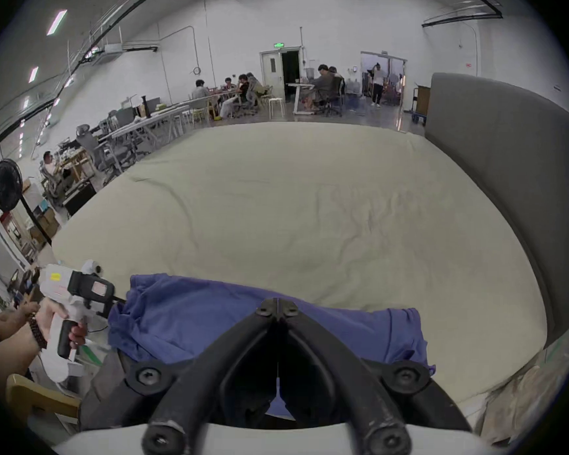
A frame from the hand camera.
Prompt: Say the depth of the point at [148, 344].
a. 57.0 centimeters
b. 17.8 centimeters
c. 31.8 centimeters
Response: b

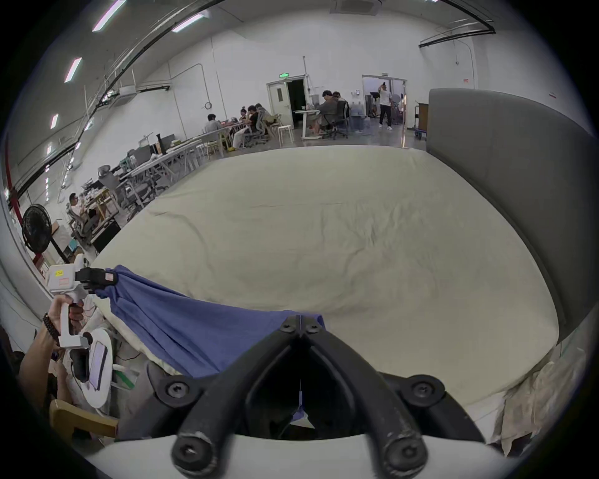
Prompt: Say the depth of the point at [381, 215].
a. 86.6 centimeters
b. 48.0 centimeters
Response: b

